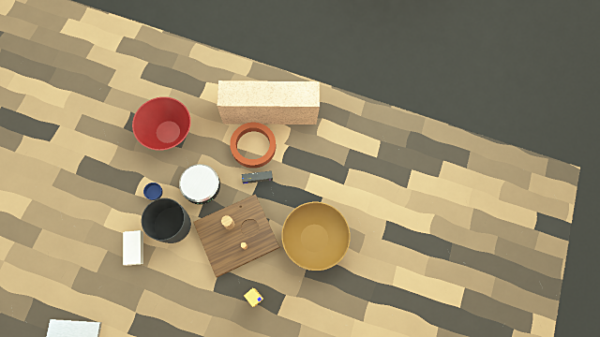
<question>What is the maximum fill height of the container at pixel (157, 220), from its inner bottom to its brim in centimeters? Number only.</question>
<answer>7.4</answer>
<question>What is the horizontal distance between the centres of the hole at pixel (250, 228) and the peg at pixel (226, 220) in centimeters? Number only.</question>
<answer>4.4</answer>
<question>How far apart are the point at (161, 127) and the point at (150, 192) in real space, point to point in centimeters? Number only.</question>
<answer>15.3</answer>
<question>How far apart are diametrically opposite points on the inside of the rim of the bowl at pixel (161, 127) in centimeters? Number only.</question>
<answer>12.0</answer>
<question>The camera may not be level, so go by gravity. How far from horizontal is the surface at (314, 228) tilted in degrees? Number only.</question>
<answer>2</answer>
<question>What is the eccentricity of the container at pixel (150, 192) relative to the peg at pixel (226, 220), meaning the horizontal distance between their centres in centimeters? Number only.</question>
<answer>18.4</answer>
